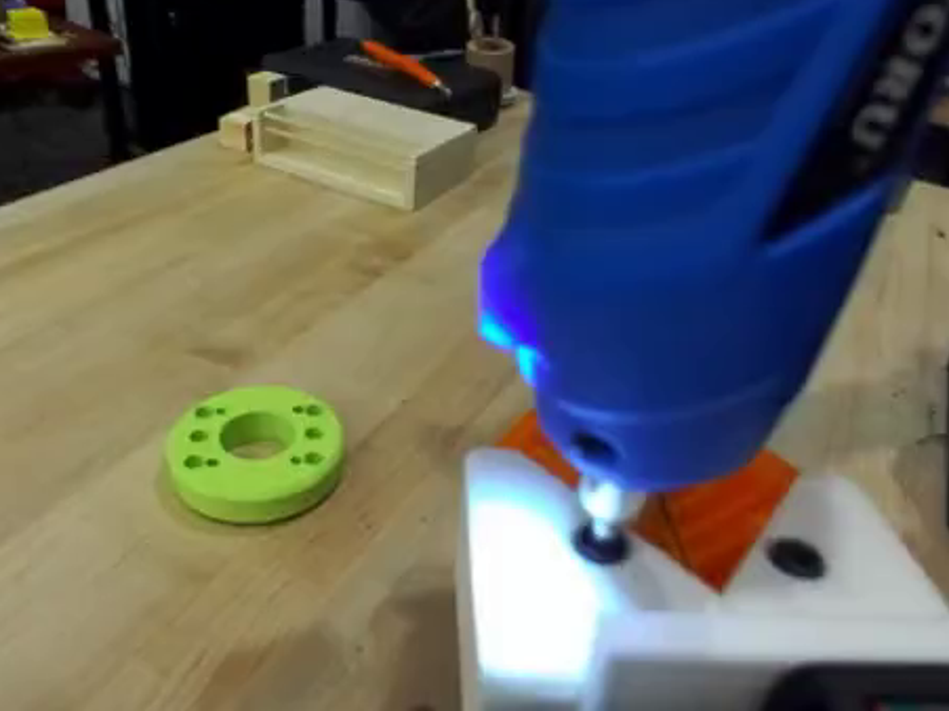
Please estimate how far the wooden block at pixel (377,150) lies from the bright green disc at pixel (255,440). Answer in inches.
Best guess: 14 in.
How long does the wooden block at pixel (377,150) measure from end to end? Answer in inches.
I'd say 8 in.
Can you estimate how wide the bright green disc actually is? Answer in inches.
3 in or so.
